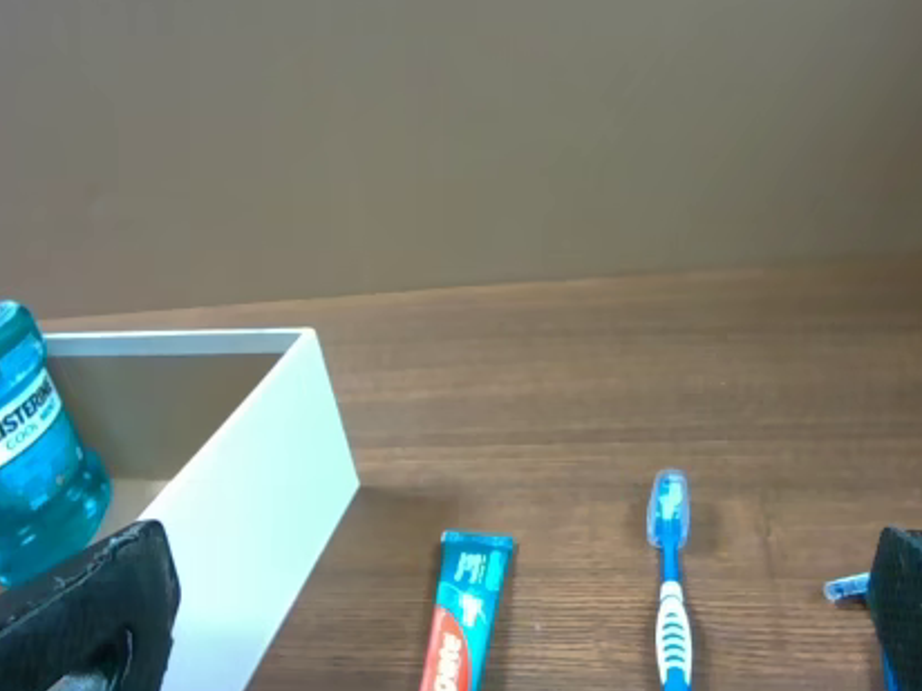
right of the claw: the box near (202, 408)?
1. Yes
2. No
2
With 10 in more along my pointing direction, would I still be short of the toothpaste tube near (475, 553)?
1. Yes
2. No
2
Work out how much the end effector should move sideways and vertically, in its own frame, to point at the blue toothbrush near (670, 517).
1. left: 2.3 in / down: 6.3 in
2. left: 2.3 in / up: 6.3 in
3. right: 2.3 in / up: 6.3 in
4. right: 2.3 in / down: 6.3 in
4
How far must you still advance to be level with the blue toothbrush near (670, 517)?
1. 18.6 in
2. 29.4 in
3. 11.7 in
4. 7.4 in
4
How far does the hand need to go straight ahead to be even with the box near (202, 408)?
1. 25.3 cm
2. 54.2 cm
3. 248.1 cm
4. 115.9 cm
1
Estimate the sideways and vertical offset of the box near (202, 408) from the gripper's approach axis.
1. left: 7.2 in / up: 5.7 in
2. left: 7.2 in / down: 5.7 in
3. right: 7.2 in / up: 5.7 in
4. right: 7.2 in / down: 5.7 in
2
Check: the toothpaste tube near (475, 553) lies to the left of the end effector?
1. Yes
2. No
1
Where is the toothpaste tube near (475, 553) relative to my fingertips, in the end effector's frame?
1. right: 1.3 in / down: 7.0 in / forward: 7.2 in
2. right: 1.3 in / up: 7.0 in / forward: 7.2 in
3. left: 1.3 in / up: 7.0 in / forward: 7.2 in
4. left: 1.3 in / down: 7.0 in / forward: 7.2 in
4
